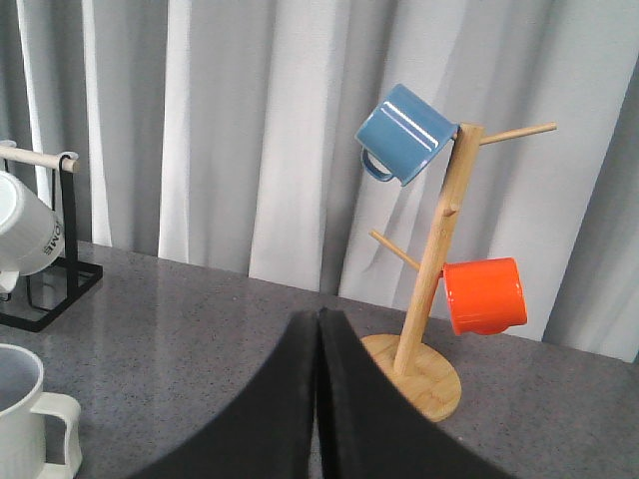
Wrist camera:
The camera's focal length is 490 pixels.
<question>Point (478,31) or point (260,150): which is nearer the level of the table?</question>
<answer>Point (260,150).</answer>
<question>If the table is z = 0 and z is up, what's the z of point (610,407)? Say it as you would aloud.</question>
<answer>Zero centimetres.</answer>
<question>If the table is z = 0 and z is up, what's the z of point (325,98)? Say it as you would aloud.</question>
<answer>Twenty-seven centimetres.</answer>
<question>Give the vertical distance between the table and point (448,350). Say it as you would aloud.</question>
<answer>Zero centimetres.</answer>
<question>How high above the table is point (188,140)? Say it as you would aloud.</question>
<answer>Nineteen centimetres.</answer>
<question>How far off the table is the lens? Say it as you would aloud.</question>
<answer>Thirty-six centimetres.</answer>
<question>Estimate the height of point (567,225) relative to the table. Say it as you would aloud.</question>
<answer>Seventeen centimetres.</answer>
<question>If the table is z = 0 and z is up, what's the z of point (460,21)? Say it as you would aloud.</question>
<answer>Thirty-seven centimetres.</answer>
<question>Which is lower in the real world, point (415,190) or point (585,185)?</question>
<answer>Point (415,190).</answer>
